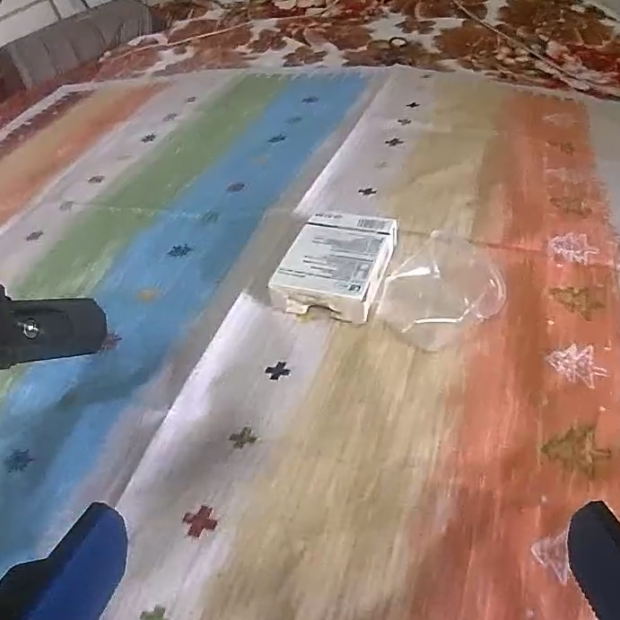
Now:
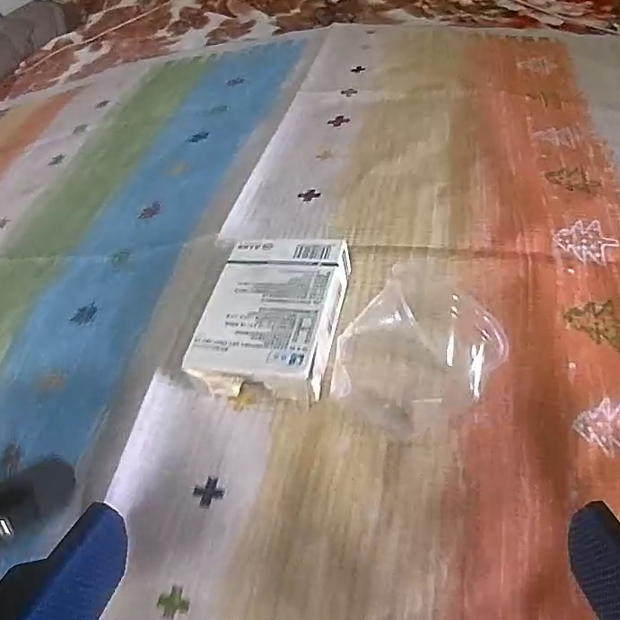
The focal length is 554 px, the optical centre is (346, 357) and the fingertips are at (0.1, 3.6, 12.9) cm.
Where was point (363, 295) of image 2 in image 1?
[404, 260]
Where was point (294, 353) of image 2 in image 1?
[354, 284]
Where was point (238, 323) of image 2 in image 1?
[313, 261]
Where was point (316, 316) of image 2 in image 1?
[371, 264]
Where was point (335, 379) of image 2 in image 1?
[380, 305]
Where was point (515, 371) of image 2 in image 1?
[509, 320]
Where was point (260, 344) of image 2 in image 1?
[329, 276]
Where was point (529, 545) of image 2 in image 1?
[508, 430]
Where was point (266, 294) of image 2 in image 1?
[335, 246]
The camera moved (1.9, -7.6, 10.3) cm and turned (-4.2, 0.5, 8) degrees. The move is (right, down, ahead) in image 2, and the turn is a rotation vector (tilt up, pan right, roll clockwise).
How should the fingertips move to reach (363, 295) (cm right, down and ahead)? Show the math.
Same point in image 1: (404, 260)
Lens distortion: small
Without the rotation = (404, 260) rotated by (4.2, -0.5, -8) degrees = (383, 211)
Disparity in y = 211 - 295 = -84 px
Pixels from centre = 211 - 357 = -146 px
Depth = (focal length × move down - pixels from centre × move ahead) / disparity = (554 × (-7.6) - (-146) × 10.3) / (-84) = (-4210.4 - (-1503.8)) / (-84) = -2706.6 / (-84) = 32.2 cm
Right of the camera = (x - centre x) × depth / focal length = (363 - 346) × 32.2 / 554 = 1.0 cm
Down from the camera = (y - centre y) × depth / focal length = (295 - 357) × 32.2 / 554 = -3.6 cm
Offset = (right, down, depth) - fingertips = (1.0, -3.6, 32.2) - (0.1, 3.6, 12.9) = (0.9, -7.2, 19.3) cm
Between the fingers? no
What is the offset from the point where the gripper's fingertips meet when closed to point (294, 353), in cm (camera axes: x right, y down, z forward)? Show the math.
Same point in image 1: (354, 284)
Lens distortion: small
Without the rotation = (354, 284) rotated by (4.2, -0.5, -8) degrees = (336, 242)
Disparity in y = 242 - 353 = -111 px
Pixels from centre = 242 - 357 = -115 px
Depth = (focal length × move down - pixels from centre × move ahead) / disparity = (554 × (-7.6) - (-115) × 10.3) / (-111) = (-4210.4 - (-1184.5)) / (-111) = -3025.9 / (-111) = 27.3 cm
Right of the camera = (x - centre x) × depth / focal length = (294 - 346) × 27.3 / 554 = -2.6 cm
Down from the camera = (y - centre y) × depth / focal length = (353 - 357) × 27.3 / 554 = -0.2 cm
Offset = (right, down, depth) - fingertips = (-2.6, -0.2, 27.3) - (0.1, 3.6, 12.9) = (-2.7, -3.8, 14.4) cm
Between the fingers? no
